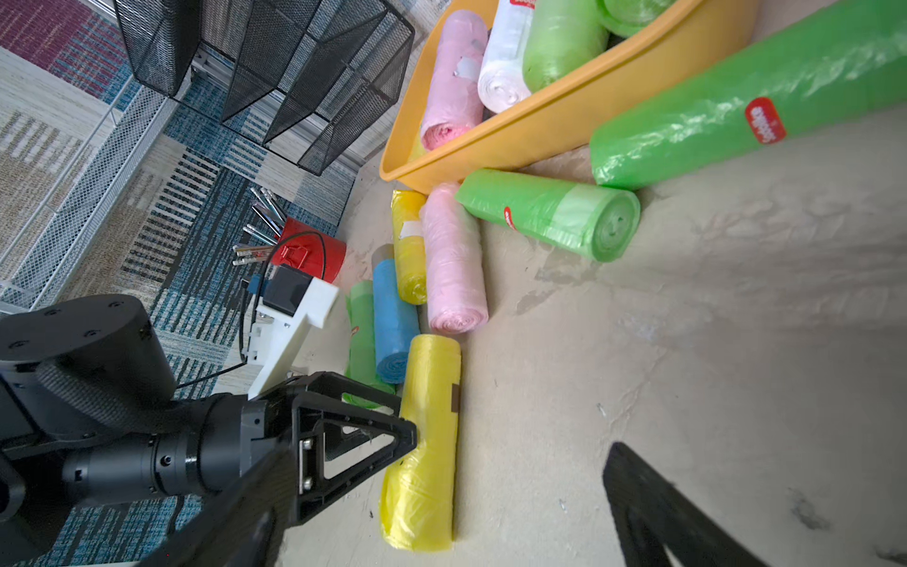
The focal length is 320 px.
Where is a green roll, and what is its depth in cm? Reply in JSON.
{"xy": [581, 217], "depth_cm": 18.8}
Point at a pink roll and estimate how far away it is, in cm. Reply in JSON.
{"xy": [458, 304], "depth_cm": 25.1}
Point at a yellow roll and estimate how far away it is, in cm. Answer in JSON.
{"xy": [417, 494], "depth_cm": 21.4}
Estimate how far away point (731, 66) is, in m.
0.151
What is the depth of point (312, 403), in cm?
19.8
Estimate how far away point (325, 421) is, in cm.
20.6
